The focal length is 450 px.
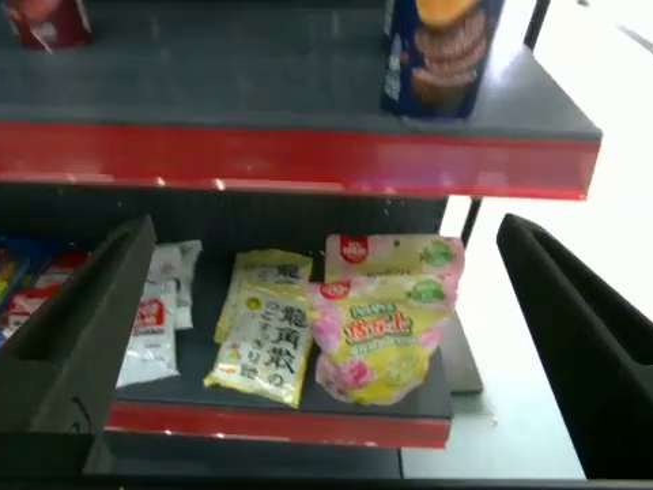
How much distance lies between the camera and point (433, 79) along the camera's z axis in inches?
10.50

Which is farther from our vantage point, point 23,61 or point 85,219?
point 85,219

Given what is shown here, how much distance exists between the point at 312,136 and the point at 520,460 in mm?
1007

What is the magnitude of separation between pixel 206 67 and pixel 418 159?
0.640 ft

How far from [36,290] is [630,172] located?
7.032 feet

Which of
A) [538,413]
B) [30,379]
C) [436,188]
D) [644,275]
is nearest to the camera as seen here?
[30,379]

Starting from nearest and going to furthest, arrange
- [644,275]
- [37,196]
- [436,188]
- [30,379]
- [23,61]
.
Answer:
[30,379]
[436,188]
[23,61]
[37,196]
[644,275]

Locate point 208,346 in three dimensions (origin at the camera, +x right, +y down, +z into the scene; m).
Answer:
(-0.172, 0.148, 0.638)

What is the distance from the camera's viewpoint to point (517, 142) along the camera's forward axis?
0.293 m

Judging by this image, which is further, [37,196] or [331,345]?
[37,196]

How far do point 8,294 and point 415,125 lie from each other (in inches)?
26.93

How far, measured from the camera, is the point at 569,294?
99 millimetres

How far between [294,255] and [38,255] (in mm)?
437

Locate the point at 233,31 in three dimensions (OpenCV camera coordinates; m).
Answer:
(-0.093, -0.211, 0.435)

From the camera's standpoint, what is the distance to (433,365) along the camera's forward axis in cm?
66.5

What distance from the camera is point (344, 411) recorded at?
0.588 m

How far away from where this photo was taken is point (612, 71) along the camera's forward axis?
2.441 metres

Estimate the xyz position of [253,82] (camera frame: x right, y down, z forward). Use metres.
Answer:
(-0.055, -0.123, 0.335)

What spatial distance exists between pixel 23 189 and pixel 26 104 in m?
0.484

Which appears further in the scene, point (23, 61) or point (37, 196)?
point (37, 196)

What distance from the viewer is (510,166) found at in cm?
29.9

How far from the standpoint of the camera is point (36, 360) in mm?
75

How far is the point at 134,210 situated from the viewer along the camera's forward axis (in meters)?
0.721
